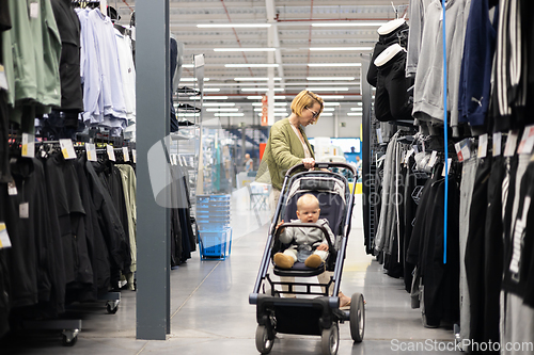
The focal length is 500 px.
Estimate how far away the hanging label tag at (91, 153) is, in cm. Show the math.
Opposite edges: (89, 142), (92, 161)
Physical span ~ 13.5 cm
Apparent span = sqrt((92 - 89)**2 + (161 - 142)**2) = 19 px
Distance from the camera = focal length * physical span / apparent span = 500 * 13.5 / 19 = 355.3 cm
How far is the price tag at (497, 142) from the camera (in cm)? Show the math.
Opposite edges: (497, 132), (496, 156)
Physical span ~ 10.9 cm
Apparent span = sqrt((497 - 496)**2 + (156 - 132)**2) = 24 px
Distance from the camera = focal length * physical span / apparent span = 500 * 10.9 / 24 = 227.1 cm
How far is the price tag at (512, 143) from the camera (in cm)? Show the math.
Opposite edges: (513, 130), (507, 157)
Physical span ~ 11.5 cm
Apparent span = sqrt((513 - 507)**2 + (157 - 130)**2) = 28 px
Distance from the camera = focal length * physical span / apparent span = 500 * 11.5 / 28 = 205.4 cm
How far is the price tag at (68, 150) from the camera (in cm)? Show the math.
Opposite edges: (64, 138), (70, 159)
Physical span ~ 13.6 cm
Apparent span = sqrt((70 - 64)**2 + (159 - 138)**2) = 22 px
Distance from the camera = focal length * physical span / apparent span = 500 * 13.6 / 22 = 309.1 cm
